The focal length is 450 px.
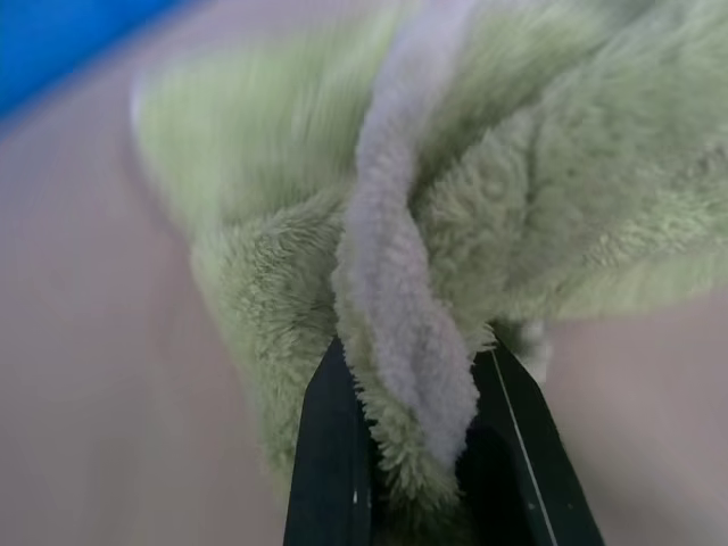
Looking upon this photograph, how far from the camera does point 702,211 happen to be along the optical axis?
0.228 ft

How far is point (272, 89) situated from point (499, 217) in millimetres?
80

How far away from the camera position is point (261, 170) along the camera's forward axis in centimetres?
10.9

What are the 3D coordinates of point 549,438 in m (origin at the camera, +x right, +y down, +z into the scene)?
(0.024, 0.022, 0.059)

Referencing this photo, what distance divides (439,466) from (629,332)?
1.92 inches

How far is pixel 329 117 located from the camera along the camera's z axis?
4.19 inches

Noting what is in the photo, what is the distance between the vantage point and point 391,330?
0.062m

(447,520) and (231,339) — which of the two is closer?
(447,520)

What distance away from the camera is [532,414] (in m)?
0.061

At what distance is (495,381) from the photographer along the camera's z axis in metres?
0.063

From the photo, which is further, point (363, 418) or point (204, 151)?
point (204, 151)

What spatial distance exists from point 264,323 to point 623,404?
7.1cm

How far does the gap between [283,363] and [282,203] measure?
1.52 inches

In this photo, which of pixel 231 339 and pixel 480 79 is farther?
pixel 231 339

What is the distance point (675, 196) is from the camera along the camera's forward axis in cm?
6.8

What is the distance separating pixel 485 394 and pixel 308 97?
0.278 ft

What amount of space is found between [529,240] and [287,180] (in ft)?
0.198

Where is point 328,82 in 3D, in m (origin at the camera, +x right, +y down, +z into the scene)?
(-0.009, -0.048, 0.111)

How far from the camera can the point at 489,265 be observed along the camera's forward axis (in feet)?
0.217

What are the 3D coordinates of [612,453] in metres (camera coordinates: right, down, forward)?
(0.045, 0.033, 0.081)

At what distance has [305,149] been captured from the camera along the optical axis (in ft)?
0.349
